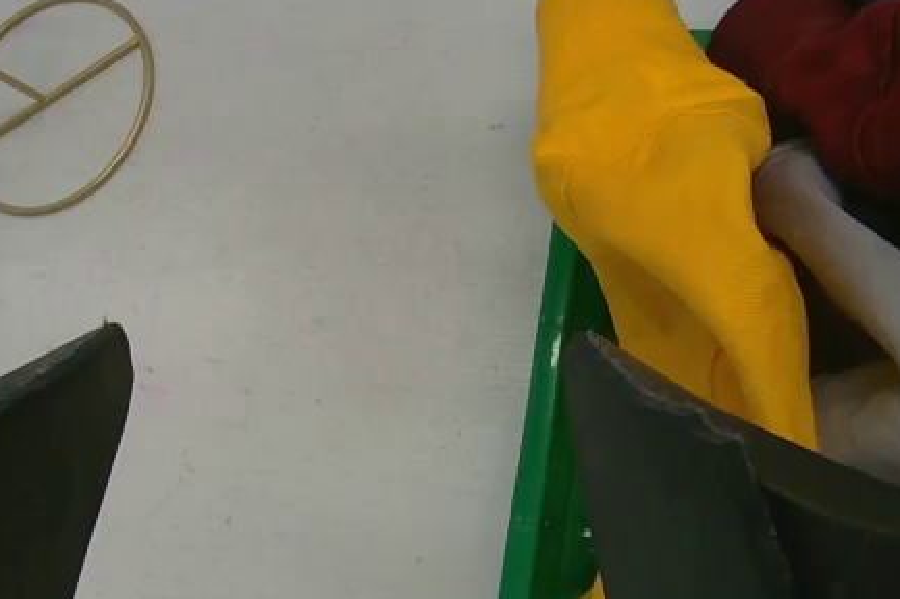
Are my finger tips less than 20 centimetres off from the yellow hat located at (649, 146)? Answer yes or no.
Yes.
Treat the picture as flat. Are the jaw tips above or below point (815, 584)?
In the picture, the jaw tips are above point (815, 584).
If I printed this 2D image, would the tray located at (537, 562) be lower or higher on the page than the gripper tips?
The tray located at (537, 562) is lower in the 2D image.
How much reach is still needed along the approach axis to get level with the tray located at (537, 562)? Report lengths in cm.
Estimated 1.8 centimetres.
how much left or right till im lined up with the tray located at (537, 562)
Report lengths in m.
0.063 metres to the right to line up with the tray located at (537, 562).
